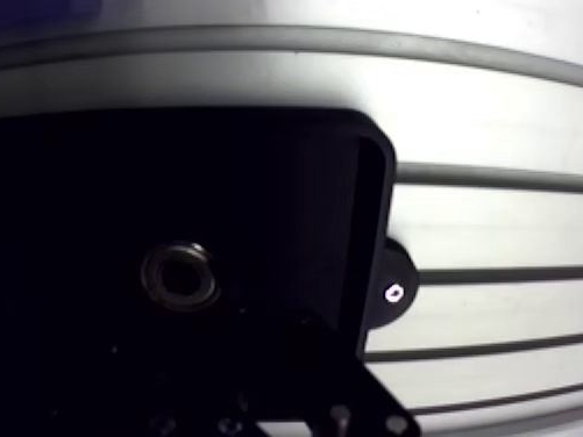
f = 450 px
<question>Is the spot at pixel (x=390, y=414) further back in the scene than the spot at pixel (x=420, y=136)?</question>
<answer>nope</answer>
<question>Range to the spot at pixel (x=452, y=323) (m)?</question>
<answer>approximately 0.211 m</answer>
<question>is the spot at pixel (x=531, y=81) closer than 0.07 m to the camera</question>
<answer>nope</answer>
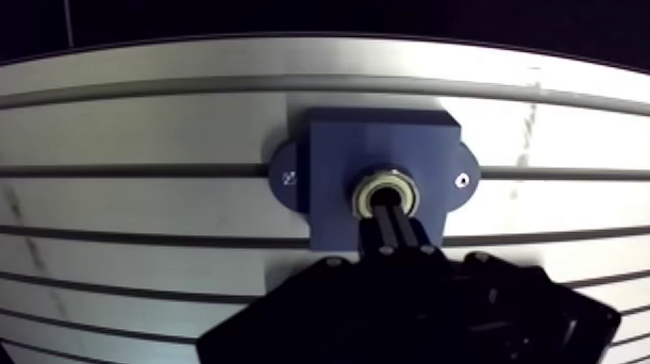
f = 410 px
<question>Is the spot at pixel (x=354, y=50) further back in the scene than the spot at pixel (x=648, y=225)?</question>
<answer>nope</answer>
<question>Range to the spot at pixel (x=246, y=104) (m)?</question>
<answer>approximately 0.211 m</answer>
<question>is the spot at pixel (x=50, y=148) closer than 0.12 m to the camera</question>
<answer>nope</answer>
